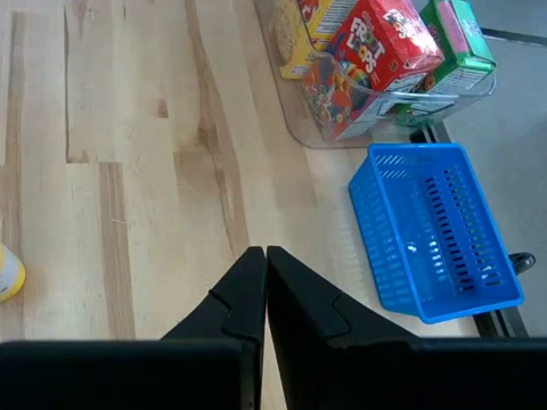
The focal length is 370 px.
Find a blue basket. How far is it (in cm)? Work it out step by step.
Position in the image: (446, 279)
Edges: (366, 247), (489, 212)
Size in pixels = √((489 − 366)² + (247 − 212)²) = 128 px
Physical size ≈ 11.7 cm
Distance = focal length × physical size / size in pixels = 370 × 11.7 / 128 = 33.8 cm
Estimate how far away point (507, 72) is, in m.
1.792
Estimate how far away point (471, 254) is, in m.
0.347
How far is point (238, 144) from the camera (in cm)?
35.6
